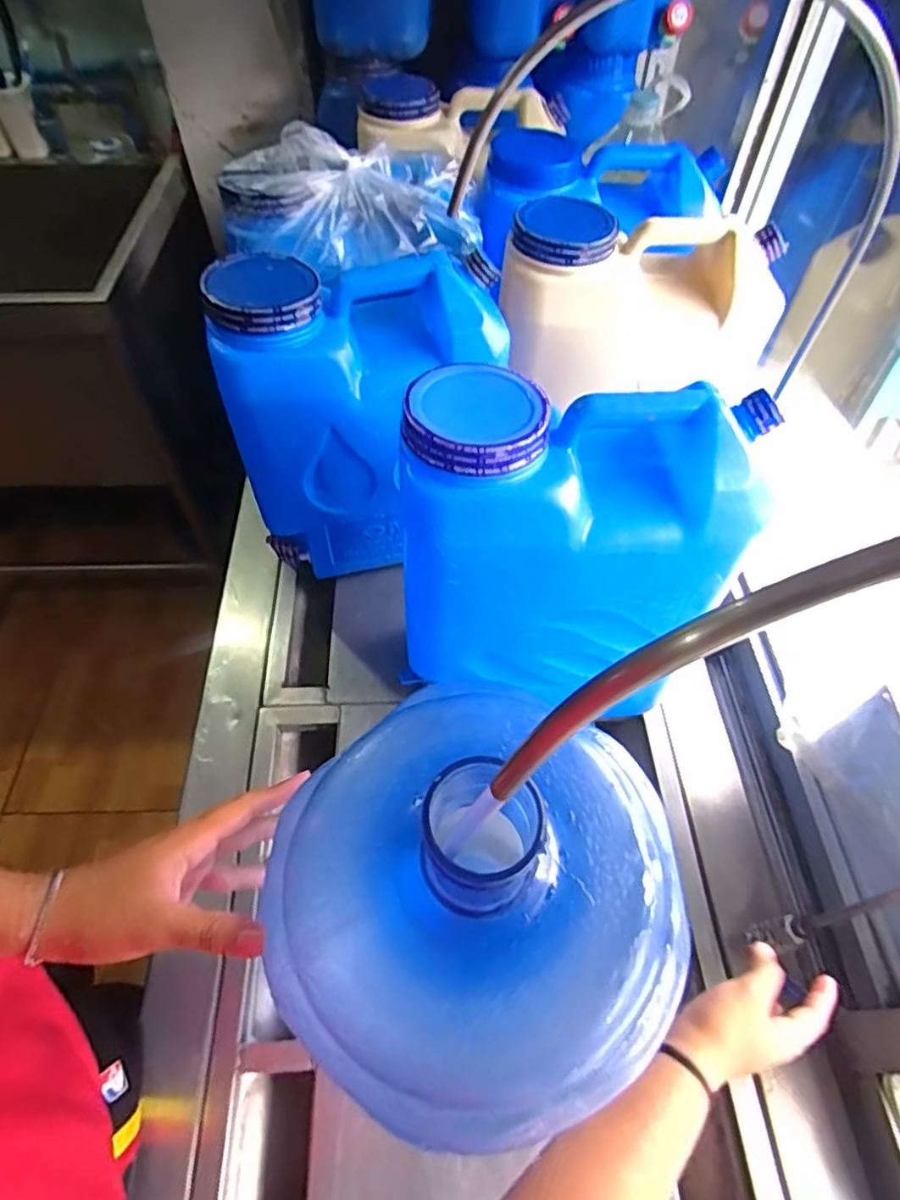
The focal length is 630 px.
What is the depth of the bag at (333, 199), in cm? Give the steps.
Edge pixels: (216, 178), (481, 245)
Actual size ≈ 33.8 cm
Size in the image = √((481 − 216)² + (245 − 178)²) = 273 px
Distance from the camera = focal length × actual size ÷ size in the image = 630 × 33.8 ÷ 273 = 78.0 cm
